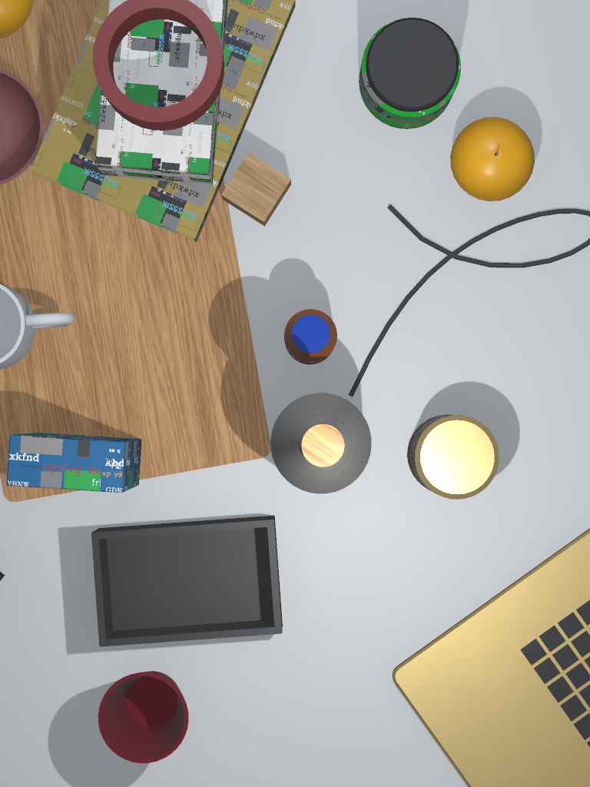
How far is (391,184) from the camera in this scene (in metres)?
1.796

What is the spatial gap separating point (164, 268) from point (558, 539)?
0.400 meters

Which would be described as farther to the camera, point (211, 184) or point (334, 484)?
point (211, 184)

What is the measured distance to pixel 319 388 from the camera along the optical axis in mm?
1795

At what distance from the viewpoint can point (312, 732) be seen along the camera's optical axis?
1.792m

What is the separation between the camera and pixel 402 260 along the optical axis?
1.796m

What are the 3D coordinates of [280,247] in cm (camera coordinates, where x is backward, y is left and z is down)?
(-179.6, 1.3, -12.3)

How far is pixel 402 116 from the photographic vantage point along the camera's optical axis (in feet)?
5.642

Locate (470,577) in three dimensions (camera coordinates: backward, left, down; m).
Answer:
(-1.793, -0.147, 0.154)

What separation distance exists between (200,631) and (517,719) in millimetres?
277

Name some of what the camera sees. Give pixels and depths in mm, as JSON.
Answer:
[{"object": "cube", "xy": [256, 189], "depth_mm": 1754}, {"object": "can", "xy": [453, 456], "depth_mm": 1672}]

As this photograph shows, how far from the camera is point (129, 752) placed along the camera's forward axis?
1.704 metres

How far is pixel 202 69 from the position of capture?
1683 millimetres

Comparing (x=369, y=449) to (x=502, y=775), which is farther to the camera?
(x=502, y=775)

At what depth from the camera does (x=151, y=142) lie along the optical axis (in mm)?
1682

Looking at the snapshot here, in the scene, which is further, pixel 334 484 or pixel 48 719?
pixel 48 719

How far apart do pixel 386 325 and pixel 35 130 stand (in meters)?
0.333

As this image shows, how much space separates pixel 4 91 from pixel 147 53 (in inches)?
6.46
